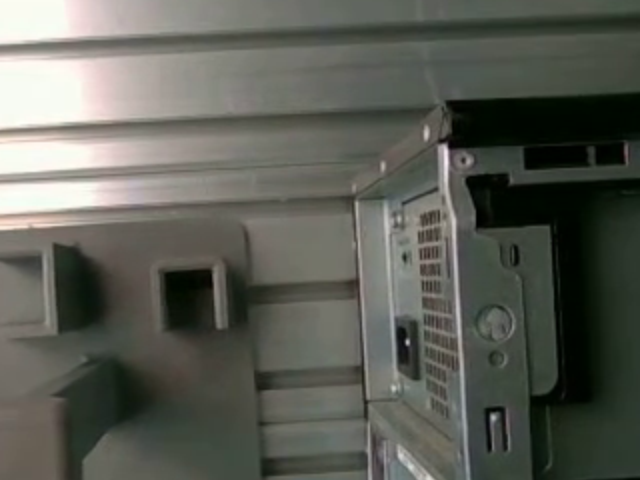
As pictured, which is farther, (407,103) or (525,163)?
(407,103)

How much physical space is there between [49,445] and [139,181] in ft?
0.566

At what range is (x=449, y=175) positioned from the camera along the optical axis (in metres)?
0.208

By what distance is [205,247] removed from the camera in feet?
1.189

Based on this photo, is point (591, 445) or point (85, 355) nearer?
point (591, 445)

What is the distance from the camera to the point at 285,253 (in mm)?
370

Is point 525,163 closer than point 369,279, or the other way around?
point 525,163

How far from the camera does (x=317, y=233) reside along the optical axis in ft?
1.221

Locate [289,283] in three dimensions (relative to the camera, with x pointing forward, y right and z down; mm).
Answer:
(370, -15, 20)

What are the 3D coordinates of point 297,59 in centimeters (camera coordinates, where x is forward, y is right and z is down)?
(37.5, -1.1, -8.5)

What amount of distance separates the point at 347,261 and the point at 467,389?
17.5 centimetres

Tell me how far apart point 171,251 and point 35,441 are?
15.5cm

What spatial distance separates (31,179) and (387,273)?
0.557 feet

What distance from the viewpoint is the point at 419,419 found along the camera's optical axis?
314mm

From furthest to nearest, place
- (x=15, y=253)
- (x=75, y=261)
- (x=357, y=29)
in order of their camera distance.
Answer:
(x=357, y=29), (x=75, y=261), (x=15, y=253)

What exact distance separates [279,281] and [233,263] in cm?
2.3

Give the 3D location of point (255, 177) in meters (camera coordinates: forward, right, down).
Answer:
(0.371, -0.031, -0.029)

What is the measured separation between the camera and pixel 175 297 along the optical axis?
1.132 ft

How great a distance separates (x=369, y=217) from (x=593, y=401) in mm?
164

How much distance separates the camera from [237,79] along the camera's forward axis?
37.2cm

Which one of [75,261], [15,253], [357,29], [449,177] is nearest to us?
[449,177]

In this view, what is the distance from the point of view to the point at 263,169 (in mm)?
371

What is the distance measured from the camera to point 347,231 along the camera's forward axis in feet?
1.225
